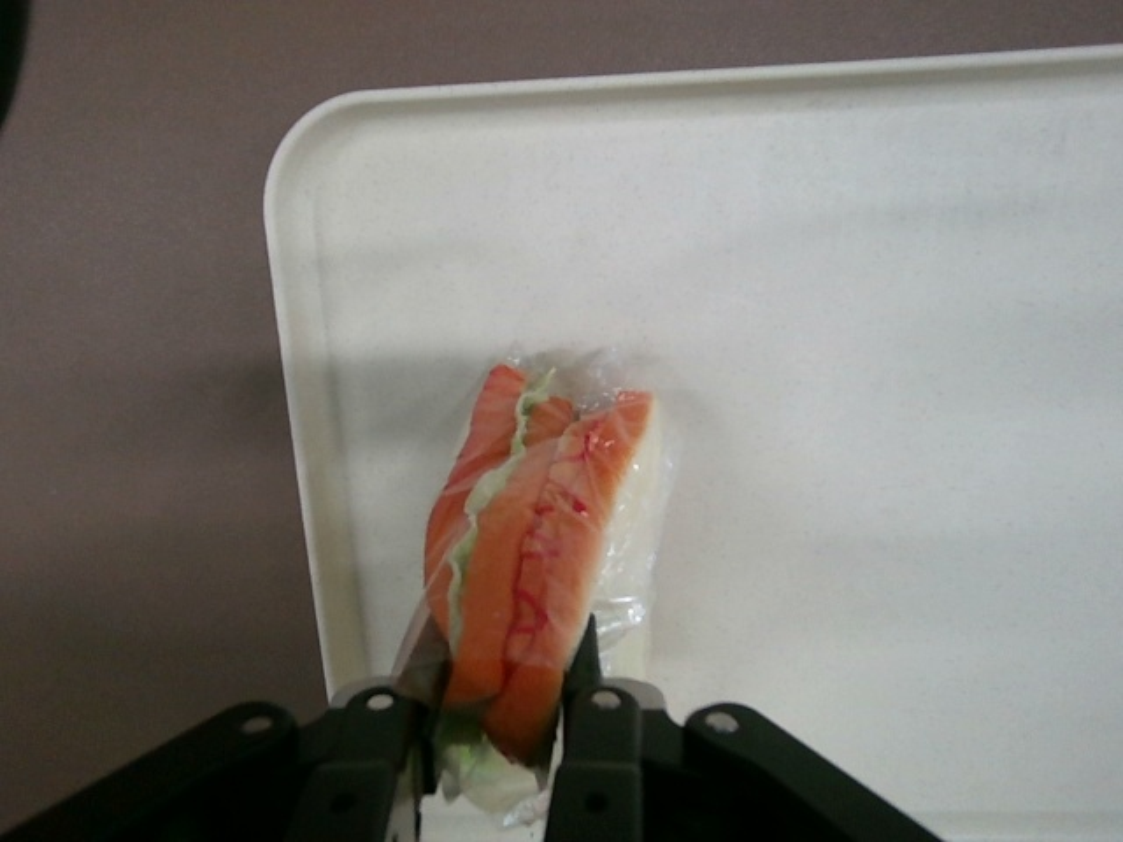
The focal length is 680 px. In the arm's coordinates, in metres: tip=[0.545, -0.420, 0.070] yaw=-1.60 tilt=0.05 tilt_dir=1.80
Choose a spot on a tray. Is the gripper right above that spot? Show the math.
Tray: pixel (855, 264)
Spot straight below the gripper: (515, 648)
Gap right in the image ≈ 0.098 m
Gap up in the image ≈ 0.092 m
Image right, in the arm's axes = (cos(yaw), sin(yaw)) = (cos(-1.60), sin(-1.60)) = (-0.029, -1.000)
Image up, in the arm's axes = (-sin(yaw), cos(yaw)) = (1.000, -0.029)
Move = gap right × image right + gap up × image up = 0.098 × (-0.029, -1.000) + 0.092 × (1.000, -0.029) = (0.089, -0.101) m
New position = tip + move = (0.545, -0.420) + (0.089, -0.101) = (0.634, -0.521) m
Length of the move = √(0.089² + (-0.101)²) = 0.135 m
Lined up (within 0.02 m)? 0.135 ≥ 0.02, so no
